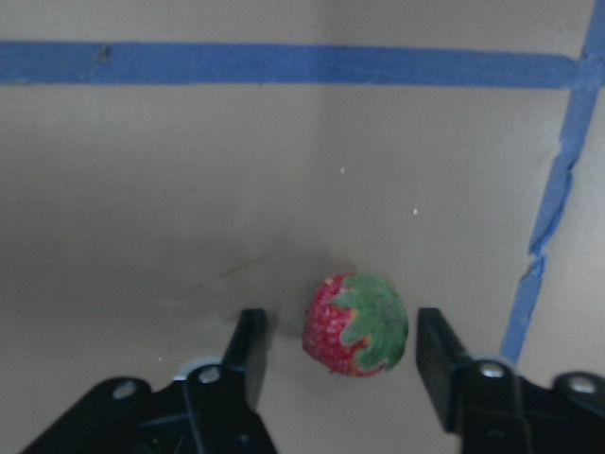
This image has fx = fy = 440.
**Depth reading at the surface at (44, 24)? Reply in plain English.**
About 10.3 cm from the camera.

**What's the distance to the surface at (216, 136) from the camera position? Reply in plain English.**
Maybe 12.1 cm.

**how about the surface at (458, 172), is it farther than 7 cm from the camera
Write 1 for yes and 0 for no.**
1

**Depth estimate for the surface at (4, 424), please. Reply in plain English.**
Roughly 14.7 cm from the viewpoint.

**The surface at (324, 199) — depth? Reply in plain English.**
Somewhere near 13.5 cm.

